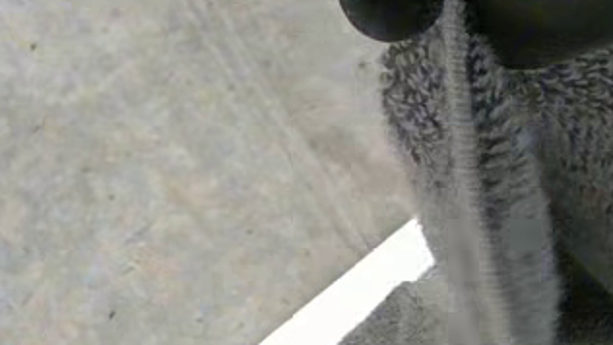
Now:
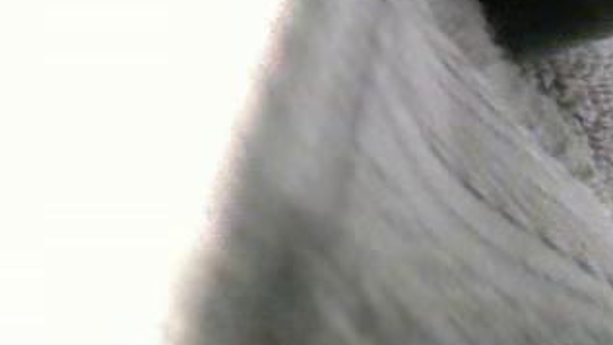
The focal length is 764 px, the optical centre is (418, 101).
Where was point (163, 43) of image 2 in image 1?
out of view
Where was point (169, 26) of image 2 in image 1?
out of view
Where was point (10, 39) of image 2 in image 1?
out of view
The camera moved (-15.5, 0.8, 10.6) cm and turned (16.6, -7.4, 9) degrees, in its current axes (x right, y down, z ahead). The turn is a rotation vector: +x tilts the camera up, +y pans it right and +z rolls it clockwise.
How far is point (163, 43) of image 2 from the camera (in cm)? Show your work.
In image 1: out of view, so can't triangulate
Estimated depth: about 56.9 cm
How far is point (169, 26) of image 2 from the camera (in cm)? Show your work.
In image 1: out of view, so can't triangulate
Estimated depth: about 57.5 cm
